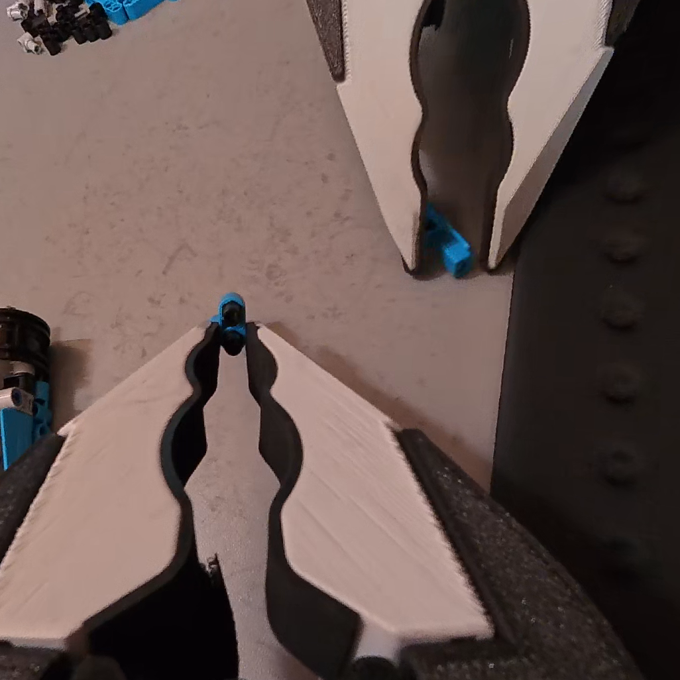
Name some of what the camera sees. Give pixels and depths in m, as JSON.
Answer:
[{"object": "grey table", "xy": [156, 169], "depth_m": 0.241}, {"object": "black wheel", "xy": [6, 344], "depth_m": 0.169}, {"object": "black pin", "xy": [230, 311], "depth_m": 0.145}]

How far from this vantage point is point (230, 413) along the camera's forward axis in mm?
179

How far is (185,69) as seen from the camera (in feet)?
0.894

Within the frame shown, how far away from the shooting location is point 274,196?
0.224 metres

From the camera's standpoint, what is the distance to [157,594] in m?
0.062

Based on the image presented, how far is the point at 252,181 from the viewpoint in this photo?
0.753 feet

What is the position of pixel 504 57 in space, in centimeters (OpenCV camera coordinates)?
(6.1, -11.4, 24.5)

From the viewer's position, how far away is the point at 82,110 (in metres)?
0.269

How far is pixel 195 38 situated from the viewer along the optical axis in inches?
11.19

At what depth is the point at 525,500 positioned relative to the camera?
0.145m
